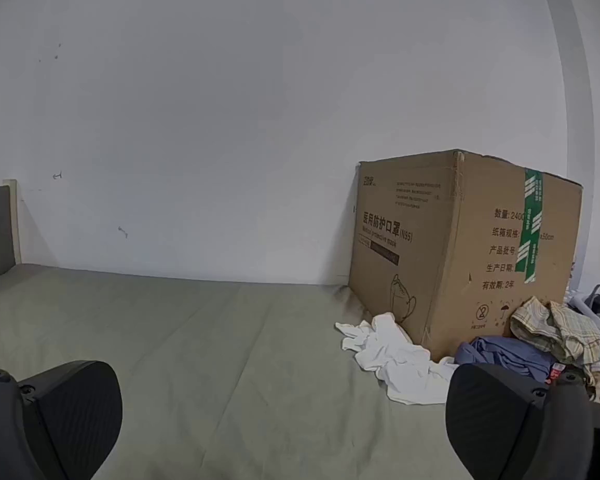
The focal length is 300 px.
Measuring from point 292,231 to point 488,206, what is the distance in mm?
729

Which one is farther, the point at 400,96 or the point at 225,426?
the point at 400,96

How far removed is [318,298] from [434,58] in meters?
1.14

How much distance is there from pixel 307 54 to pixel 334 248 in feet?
2.58

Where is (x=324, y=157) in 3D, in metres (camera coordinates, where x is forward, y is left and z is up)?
(1.103, -0.097, 0.316)

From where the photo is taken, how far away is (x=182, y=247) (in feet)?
3.57

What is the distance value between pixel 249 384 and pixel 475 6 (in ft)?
6.11

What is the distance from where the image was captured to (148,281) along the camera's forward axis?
1.00m

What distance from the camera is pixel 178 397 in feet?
1.49

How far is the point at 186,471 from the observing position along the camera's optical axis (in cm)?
30.4

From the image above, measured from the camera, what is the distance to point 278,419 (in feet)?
1.45

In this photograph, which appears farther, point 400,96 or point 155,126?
point 400,96

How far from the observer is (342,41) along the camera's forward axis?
1011 millimetres

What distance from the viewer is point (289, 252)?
1155 mm

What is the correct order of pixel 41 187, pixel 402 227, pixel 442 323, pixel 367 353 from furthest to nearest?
pixel 41 187, pixel 402 227, pixel 367 353, pixel 442 323

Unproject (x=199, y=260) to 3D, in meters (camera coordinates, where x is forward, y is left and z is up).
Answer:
(1.106, 0.393, -0.081)

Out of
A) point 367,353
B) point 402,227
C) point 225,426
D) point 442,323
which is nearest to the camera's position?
point 225,426

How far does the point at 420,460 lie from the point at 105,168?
1.30 metres

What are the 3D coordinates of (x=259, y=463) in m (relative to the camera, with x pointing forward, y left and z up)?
(0.343, 0.052, -0.320)

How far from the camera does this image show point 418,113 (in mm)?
1117

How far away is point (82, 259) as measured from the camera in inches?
40.43

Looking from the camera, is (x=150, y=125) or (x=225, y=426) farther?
(x=150, y=125)

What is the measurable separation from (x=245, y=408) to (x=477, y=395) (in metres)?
0.48
